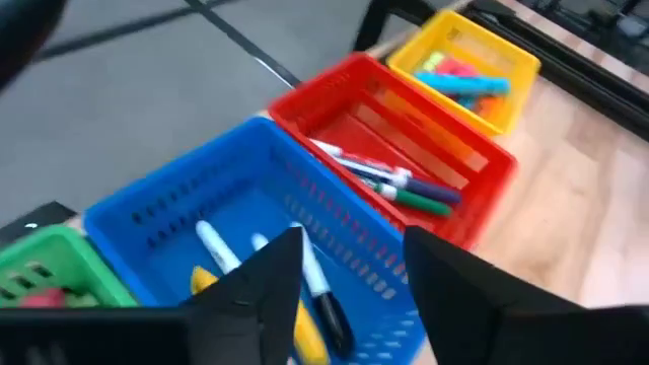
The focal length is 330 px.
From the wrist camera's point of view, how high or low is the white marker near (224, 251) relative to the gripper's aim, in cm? down by 5.0
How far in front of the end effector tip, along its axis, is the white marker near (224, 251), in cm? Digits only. 7.6
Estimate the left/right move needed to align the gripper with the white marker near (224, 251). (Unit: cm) left by 7.2
